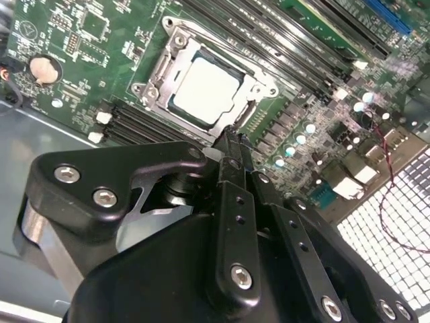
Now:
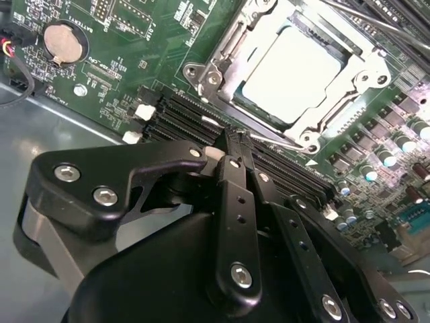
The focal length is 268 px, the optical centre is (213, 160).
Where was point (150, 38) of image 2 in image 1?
[106, 65]
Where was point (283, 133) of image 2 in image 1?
[208, 132]
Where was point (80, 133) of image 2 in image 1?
[58, 135]
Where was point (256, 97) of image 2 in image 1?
[184, 106]
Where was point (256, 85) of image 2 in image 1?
[184, 97]
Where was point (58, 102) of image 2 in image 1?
[40, 112]
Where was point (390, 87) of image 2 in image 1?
[280, 97]
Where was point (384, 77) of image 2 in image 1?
[274, 90]
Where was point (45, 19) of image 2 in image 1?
[31, 53]
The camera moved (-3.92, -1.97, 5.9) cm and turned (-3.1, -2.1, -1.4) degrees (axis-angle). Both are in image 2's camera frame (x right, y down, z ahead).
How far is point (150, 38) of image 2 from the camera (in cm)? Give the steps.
Same point in image 1: (106, 65)
Lens distortion: small
Without the rotation = (106, 65) rotated by (3.1, 2.1, 1.4) degrees = (118, 47)
Parallax in x = 118 − 150 = -32 px
Pixels from centre = 118 − 213 = -95 px
Depth = (focal length × move right − pixels from centre × move ahead) ÷ parallax = (268 × (-3.92) − (-95) × 5.9) ÷ (-32) = (-1050.56 − (-560.5)) ÷ (-32) = -490.06 ÷ (-32) = 15.3 cm
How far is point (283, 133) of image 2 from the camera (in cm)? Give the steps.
Same point in image 1: (208, 132)
Lens distortion: small
Without the rotation = (208, 132) rotated by (3.1, 2.1, 1.4) degrees = (219, 117)
Parallax in x = 219 − 283 = -64 px
Pixels from centre = 219 − 213 = 6 px
Depth = (focal length × move right − pixels from centre × move ahead) ÷ parallax = (268 × (-3.92) − 6 × 5.9) ÷ (-64) = (-1050.56 − 35.4) ÷ (-64) = -1085.96 ÷ (-64) = 17.0 cm
